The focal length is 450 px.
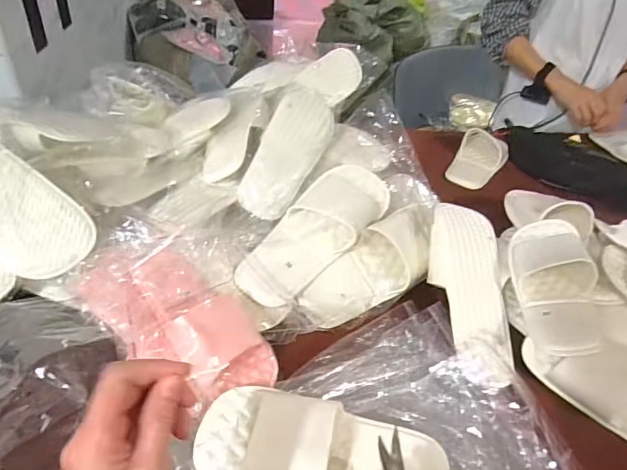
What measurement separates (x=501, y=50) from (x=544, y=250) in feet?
2.332

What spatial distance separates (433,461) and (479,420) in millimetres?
73

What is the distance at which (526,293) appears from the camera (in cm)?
61.5

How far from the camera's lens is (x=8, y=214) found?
0.541 m

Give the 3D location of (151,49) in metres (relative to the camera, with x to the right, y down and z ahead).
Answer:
(-0.820, -0.943, 2.266)

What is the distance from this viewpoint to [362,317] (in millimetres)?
619

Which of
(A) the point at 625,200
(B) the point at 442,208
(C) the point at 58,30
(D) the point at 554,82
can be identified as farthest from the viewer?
(C) the point at 58,30

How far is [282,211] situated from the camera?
66.9 centimetres

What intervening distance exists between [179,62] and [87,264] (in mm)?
1947

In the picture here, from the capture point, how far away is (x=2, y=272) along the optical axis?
536 mm

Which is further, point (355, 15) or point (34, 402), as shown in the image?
point (355, 15)

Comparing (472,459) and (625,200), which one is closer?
(472,459)

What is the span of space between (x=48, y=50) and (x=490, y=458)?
1.677 meters

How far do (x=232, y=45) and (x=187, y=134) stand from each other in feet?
6.268

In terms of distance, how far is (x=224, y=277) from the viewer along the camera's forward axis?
1.992 ft

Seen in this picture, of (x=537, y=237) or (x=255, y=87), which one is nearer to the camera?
(x=537, y=237)

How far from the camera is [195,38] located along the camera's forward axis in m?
2.207

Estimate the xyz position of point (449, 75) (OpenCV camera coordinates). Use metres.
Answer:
(0.519, -0.610, 1.711)

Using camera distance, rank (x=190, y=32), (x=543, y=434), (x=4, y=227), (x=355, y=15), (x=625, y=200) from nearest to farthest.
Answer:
1. (x=543, y=434)
2. (x=4, y=227)
3. (x=625, y=200)
4. (x=190, y=32)
5. (x=355, y=15)

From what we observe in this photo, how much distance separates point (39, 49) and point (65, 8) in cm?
28.7

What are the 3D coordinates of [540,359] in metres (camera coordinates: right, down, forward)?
(0.289, 0.158, 0.570)

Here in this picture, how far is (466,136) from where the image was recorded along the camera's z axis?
102.3cm

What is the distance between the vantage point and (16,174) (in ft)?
1.818
